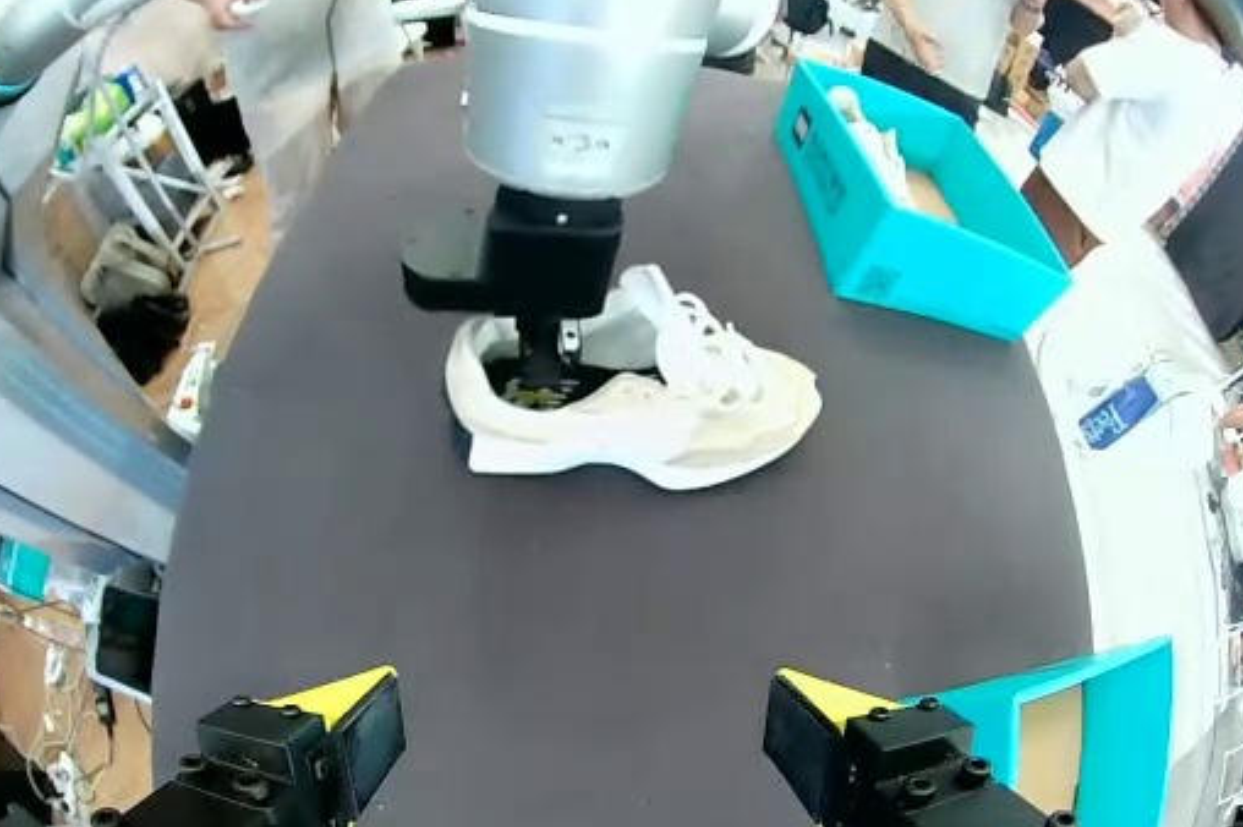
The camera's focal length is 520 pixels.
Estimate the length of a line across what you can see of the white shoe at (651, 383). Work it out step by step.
Real span ≈ 22.3 cm
Opposite edges: (471, 439), (761, 350)
Span in pixels = √((761 − 471)² + (439 − 350)²) = 303 px
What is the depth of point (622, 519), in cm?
39.1
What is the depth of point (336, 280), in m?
0.47
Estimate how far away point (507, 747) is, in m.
0.33
